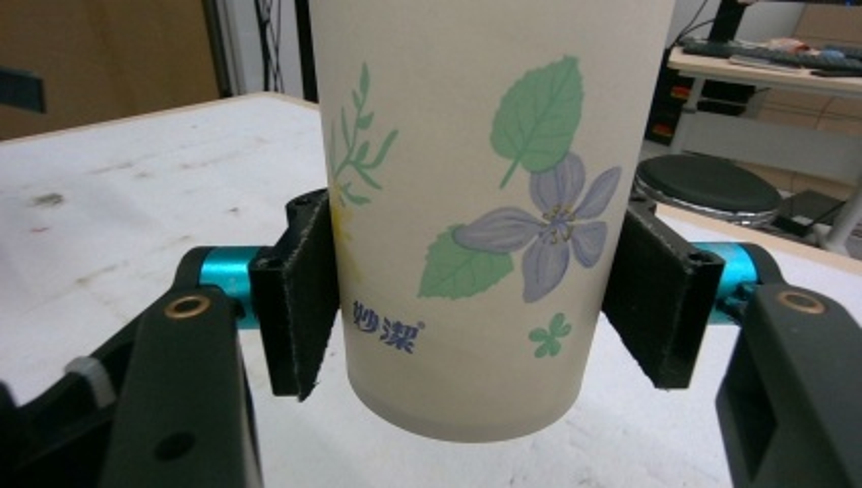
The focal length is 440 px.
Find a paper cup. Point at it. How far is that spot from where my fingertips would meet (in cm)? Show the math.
Where the fingertips would meet: at (465, 269), depth ≈ 11.2 cm
Paper cup: at (486, 94), depth ≈ 6.5 cm
Forward = object depth - fingertip depth = 6.5 - 11.2 = -4.7 cm
Right of the fingertips ≈ -0.1 cm
Down from the fingertips ≈ -2.8 cm
Straight-line distance = √(forward² + right² + down²) = √((-4.7)² + (-0.1)² + (-2.8)²) = 5.5 cm
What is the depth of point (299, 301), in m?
0.079
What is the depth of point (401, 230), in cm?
7.6
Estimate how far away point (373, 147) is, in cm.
7.3
